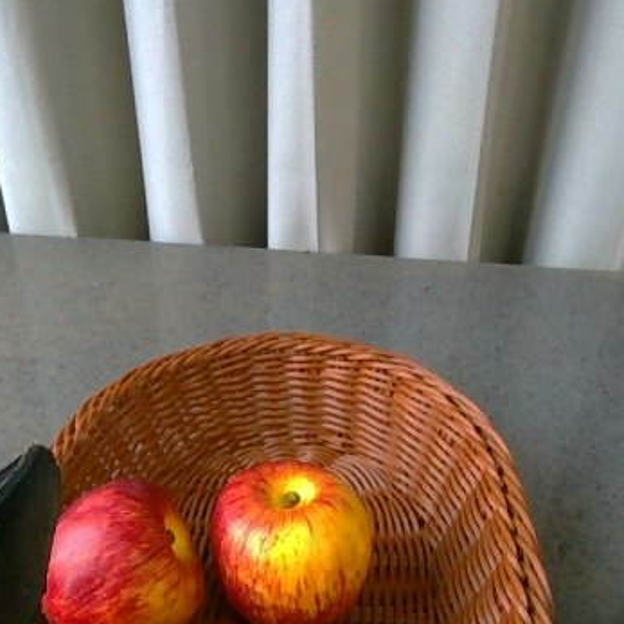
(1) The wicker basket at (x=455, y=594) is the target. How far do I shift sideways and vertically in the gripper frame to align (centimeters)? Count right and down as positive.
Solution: (7.3, 20.1)
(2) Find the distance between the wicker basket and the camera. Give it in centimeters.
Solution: 32.5
